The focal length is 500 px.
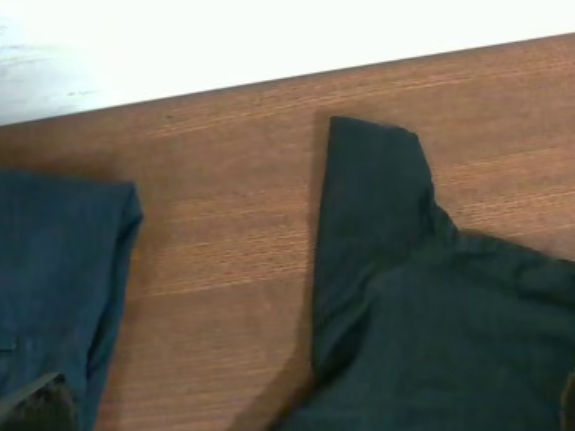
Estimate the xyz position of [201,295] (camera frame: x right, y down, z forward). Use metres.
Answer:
(-0.060, 0.057, 0.359)

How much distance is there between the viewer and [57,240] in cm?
32.8

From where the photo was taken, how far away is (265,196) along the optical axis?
37.0 centimetres

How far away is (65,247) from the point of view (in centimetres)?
32.7

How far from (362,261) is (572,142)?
179mm

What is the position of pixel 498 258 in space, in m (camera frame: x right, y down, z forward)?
(0.146, 0.030, 0.338)

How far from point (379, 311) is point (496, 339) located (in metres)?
0.081

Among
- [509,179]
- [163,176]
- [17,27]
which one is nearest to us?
[17,27]

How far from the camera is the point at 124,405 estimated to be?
1.140 feet

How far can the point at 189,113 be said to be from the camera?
1.282 ft

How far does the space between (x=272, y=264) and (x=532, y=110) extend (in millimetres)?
224

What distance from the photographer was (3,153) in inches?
15.71

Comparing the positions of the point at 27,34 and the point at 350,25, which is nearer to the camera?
the point at 27,34

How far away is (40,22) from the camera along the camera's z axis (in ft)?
0.956

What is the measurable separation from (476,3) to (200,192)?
23.1 cm

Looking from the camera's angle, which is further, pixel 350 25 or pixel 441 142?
pixel 441 142

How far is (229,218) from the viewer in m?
0.369

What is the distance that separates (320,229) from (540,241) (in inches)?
6.12

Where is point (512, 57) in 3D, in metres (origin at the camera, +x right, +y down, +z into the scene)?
(0.173, -0.121, 0.374)

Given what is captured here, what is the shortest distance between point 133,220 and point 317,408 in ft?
0.585

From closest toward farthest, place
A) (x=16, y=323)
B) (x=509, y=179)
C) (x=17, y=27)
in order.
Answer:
(x=17, y=27) < (x=16, y=323) < (x=509, y=179)

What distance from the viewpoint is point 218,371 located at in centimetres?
34.6

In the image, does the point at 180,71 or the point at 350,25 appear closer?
the point at 350,25
